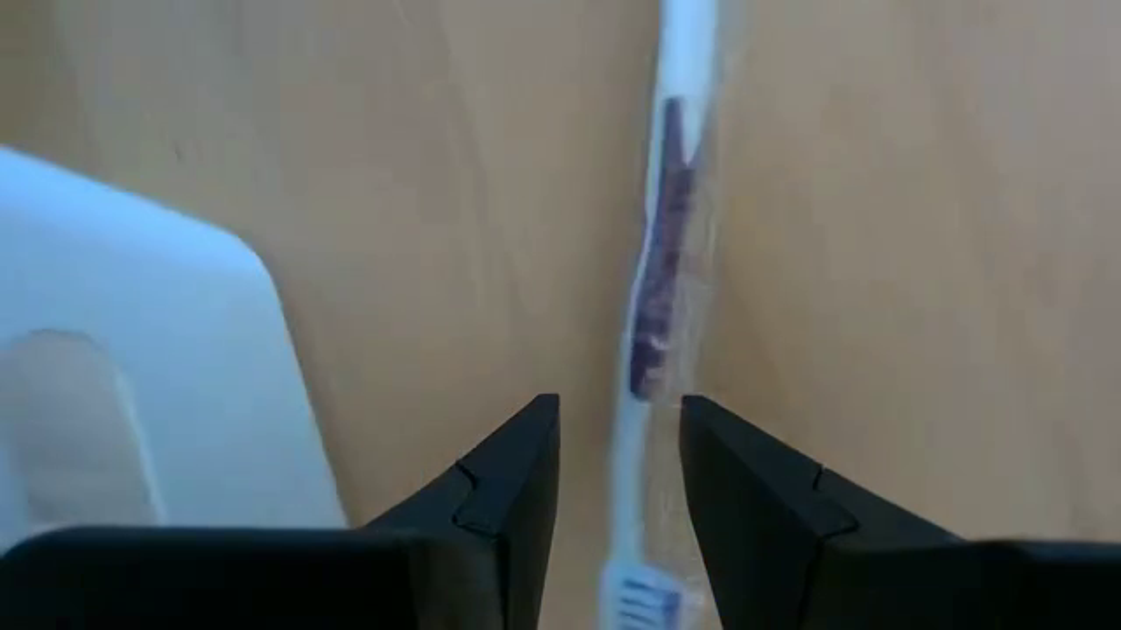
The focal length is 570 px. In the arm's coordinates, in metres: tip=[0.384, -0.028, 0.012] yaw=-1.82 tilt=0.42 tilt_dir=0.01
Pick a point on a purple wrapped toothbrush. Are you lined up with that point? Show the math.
Purple wrapped toothbrush: pixel (664, 263)
Going straight down, the gripper lands at: (619, 412)
Error right in the image ~ 0.010 m
Error up in the image ~ 0.031 m
Image right, in the arm's axes = (cos(yaw), sin(yaw)) = (cos(-1.82), sin(-1.82)) = (-0.247, -0.969)
Image up, in the arm's axes = (-sin(yaw), cos(yaw)) = (0.969, -0.247)
Move = error right * image right + error up * image up = 0.010 * (-0.247, -0.969) + 0.031 * (0.969, -0.247) = (0.028, -0.017) m
Goal = tip + move = (0.384, -0.028) + (0.028, -0.017) = (0.412, -0.045) m
Distance to move = sqrt(0.028**2 + (-0.017)**2) = 0.033 m
Lined up (within 0.02 m)? 0.033 >= 0.02, so no
